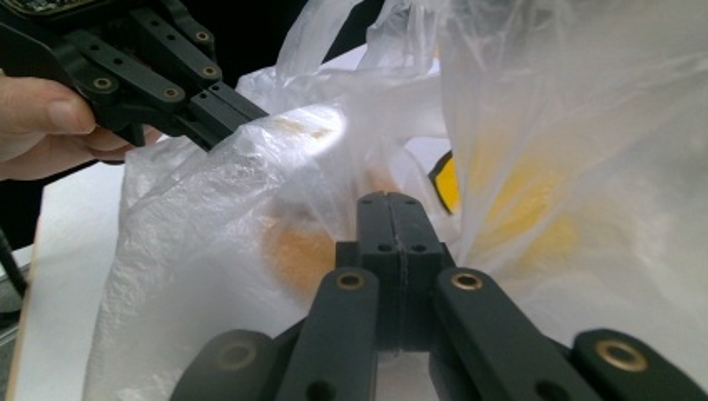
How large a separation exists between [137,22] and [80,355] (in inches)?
10.02

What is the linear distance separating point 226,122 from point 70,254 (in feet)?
1.089

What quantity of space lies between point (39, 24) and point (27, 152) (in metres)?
0.096

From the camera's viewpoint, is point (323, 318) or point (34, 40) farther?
point (34, 40)

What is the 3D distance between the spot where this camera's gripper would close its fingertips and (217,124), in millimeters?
72

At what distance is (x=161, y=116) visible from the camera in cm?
14.5

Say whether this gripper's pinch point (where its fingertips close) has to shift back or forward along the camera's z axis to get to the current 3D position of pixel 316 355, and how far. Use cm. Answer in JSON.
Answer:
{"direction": "back", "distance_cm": 6.0}

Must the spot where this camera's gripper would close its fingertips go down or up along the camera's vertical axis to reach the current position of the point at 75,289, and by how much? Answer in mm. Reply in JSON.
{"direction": "down", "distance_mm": 73}

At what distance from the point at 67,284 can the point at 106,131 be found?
8.67 inches

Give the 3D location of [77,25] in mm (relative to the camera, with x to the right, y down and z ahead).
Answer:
(-108, -68, 141)

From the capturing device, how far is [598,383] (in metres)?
0.049

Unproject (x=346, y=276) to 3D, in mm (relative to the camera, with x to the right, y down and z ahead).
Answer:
(-1, 15, 72)

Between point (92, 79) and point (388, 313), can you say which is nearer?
point (388, 313)

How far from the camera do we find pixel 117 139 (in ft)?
0.641

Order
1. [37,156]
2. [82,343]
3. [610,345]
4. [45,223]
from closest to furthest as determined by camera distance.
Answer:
[610,345], [37,156], [82,343], [45,223]

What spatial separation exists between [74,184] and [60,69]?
0.396 metres

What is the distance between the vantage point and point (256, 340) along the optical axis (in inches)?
2.28

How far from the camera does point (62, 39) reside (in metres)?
0.133

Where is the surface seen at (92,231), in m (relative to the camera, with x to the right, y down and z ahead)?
(-0.271, 0.033, 0.374)

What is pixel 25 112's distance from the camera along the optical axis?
0.462ft

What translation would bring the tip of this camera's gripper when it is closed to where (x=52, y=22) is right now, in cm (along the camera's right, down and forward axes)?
(-12.1, -7.3, 2.2)

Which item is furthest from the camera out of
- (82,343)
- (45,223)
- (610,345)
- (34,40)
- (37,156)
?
(45,223)

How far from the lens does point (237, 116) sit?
142 millimetres

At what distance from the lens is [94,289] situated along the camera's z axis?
12.44 inches

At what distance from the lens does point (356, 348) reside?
54 mm

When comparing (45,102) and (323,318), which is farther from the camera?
(45,102)
